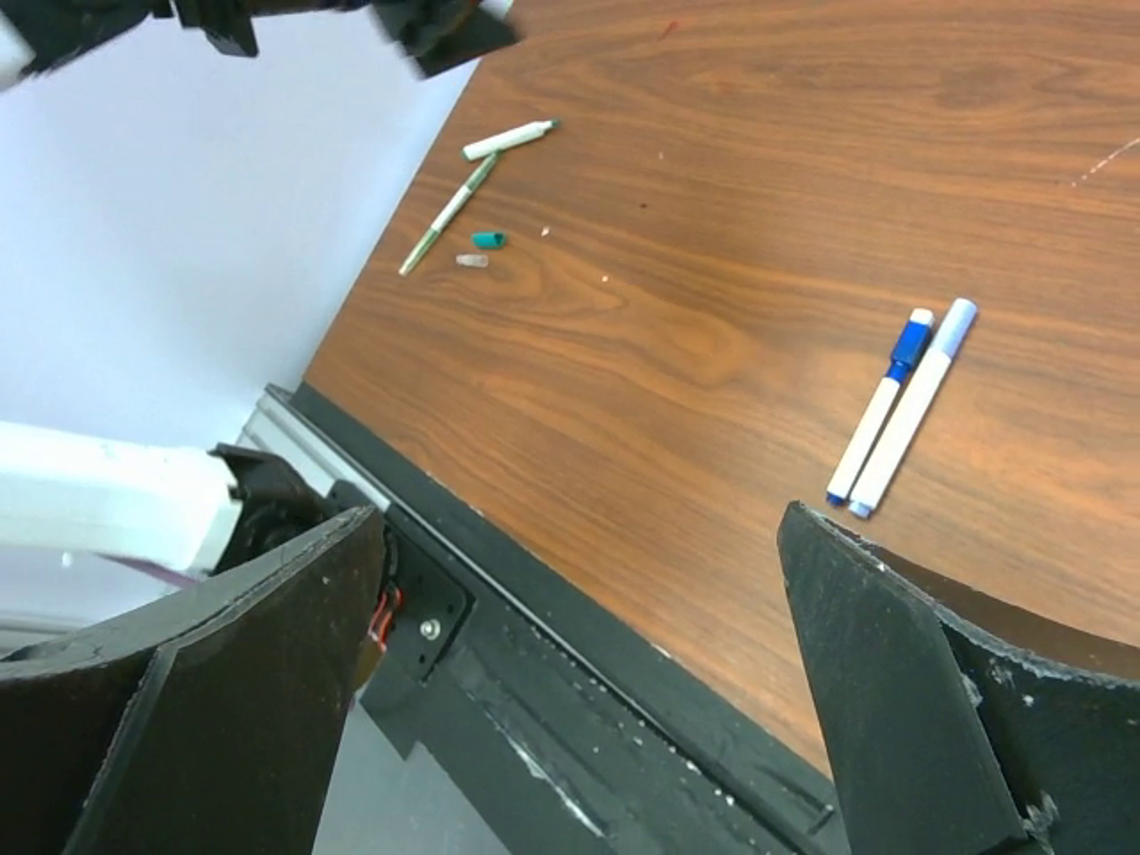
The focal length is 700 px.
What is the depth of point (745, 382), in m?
0.420
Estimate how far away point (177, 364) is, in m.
0.661
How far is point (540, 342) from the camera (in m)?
0.530
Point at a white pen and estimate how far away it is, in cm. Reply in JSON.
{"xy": [868, 490], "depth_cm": 35.2}
